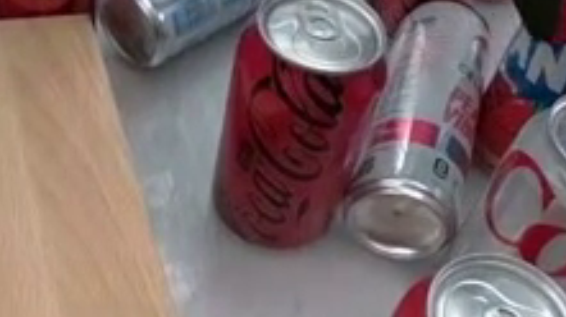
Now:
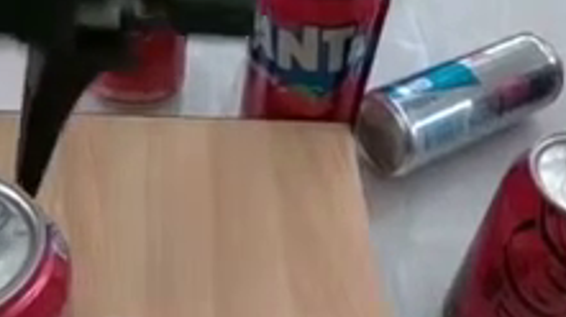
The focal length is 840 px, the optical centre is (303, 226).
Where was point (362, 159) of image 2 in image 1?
[113, 53]
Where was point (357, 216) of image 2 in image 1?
[106, 111]
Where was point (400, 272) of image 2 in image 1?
[167, 163]
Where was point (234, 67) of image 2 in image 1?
out of view
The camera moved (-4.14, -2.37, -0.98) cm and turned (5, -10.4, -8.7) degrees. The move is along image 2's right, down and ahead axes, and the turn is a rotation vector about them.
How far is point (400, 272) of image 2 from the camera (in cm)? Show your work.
Same point in image 1: (167, 163)
Lens distortion: small
Corrected for the turn = (167, 163) rotated by (-5, 10.4, 8.7) degrees = (326, 229)
Parallax in x = 326 - 400 = -74 px
Pixels from centre = 326 - 303 = 23 px
Depth = (focal length · move right - pixels from centre · move ahead) / parallax = (840 · (-4.14) - 23 · (-0.98)) / (-74) = (-3477.6 - (-22.54)) / (-74) = -3455.06 / (-74) = 46.7 cm
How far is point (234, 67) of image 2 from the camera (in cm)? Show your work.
Same point in image 1: out of view, so can't triangulate
Depth by eye ≈ 54.7 cm
